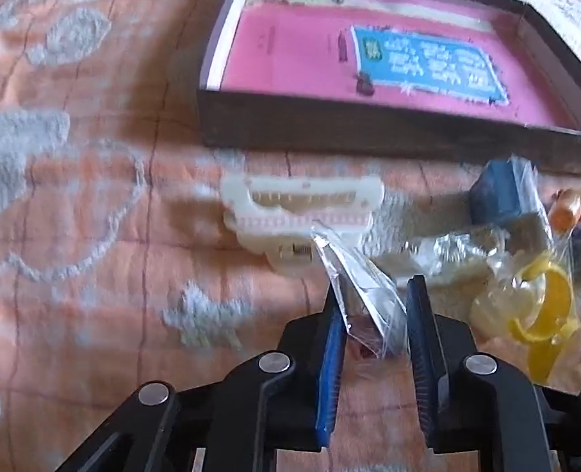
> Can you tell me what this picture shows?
A black gripper holds a shiny, silvery wrapped item over a patterned orange cloth, with a shallow box and several small objects nearby.
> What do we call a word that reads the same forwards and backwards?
A word that reads the same in both directions is called a palindrome.
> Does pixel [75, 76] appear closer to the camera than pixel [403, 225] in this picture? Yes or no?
no
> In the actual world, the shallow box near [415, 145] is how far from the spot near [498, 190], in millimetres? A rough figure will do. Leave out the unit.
55
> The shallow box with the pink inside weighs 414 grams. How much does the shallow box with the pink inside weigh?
The shallow box weighs 414 grams.
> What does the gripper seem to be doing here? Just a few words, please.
Picking up a small silvery item
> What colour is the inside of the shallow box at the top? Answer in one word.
Pink
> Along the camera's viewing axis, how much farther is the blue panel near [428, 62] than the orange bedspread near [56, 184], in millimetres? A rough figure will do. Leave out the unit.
81
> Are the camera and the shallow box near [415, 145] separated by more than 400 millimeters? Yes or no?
no
